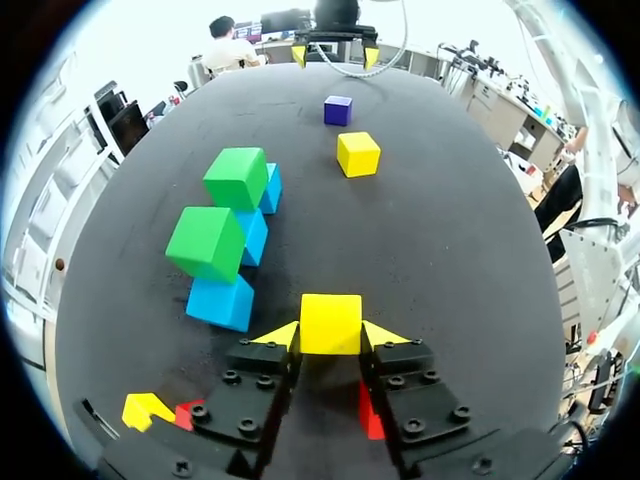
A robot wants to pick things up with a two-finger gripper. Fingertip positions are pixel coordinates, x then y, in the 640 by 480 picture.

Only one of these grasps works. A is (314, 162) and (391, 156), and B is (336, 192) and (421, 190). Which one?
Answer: A

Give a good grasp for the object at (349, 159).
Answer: [[328, 162], [381, 158]]

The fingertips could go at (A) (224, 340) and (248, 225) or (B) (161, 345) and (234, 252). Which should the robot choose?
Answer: A

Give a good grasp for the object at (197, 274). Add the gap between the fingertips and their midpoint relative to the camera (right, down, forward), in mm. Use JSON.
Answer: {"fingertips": [[181, 272], [257, 282]], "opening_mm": 53, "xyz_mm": [-65, 18, 106]}

